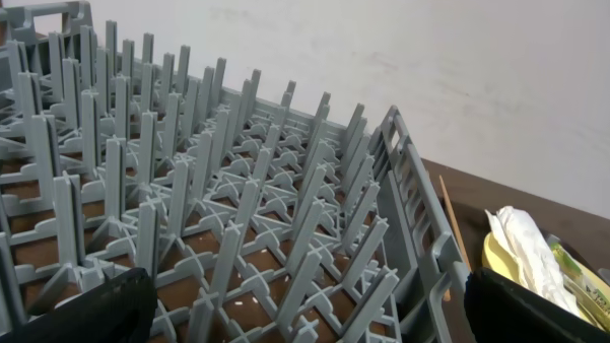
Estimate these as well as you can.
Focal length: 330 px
Prompt: does pixel (385, 87) sit closer to the lens than pixel (264, 317) does
Answer in JSON.
Response: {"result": false}

Prompt: What is the distance between the camera and pixel (12, 152)? (Unit: centimetres) Answer in JSON.
Response: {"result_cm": 31.1}

Prompt: depth of pixel (427, 74)
(Unit: centimetres) Answer in JSON.
Response: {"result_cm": 55.9}

